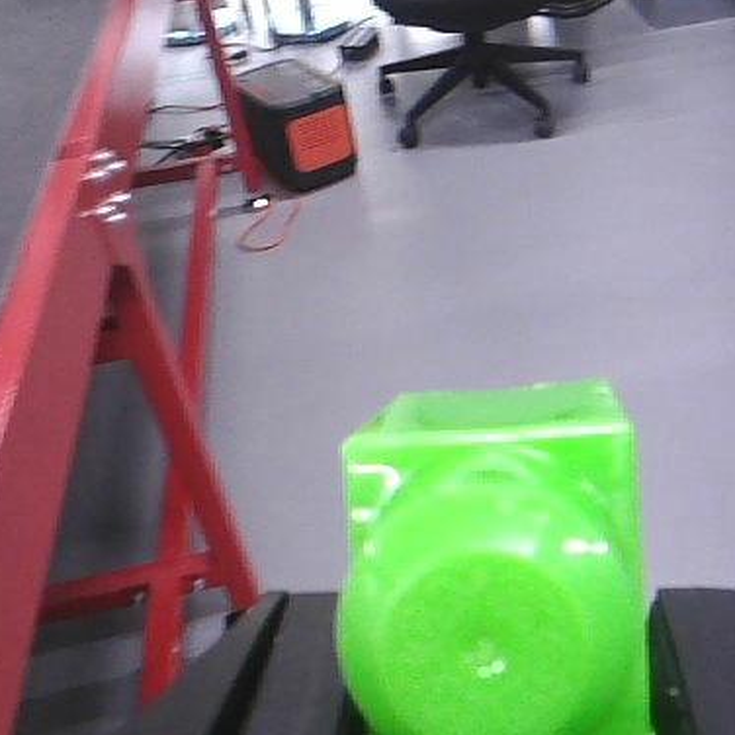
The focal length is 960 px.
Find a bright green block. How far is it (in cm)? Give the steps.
Location: (489, 579)
Edges: (337, 650), (647, 631)
Size in the image = √((647 − 337)² + (650 − 631)²) = 311 px
Physical size ≈ 3.0 cm
Depth = focal length × physical size ÷ size in the image = 960 × 3.0 ÷ 311 = 9.3 cm
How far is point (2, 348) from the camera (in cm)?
73.6
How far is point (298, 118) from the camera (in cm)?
239.7
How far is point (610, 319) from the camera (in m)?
1.988
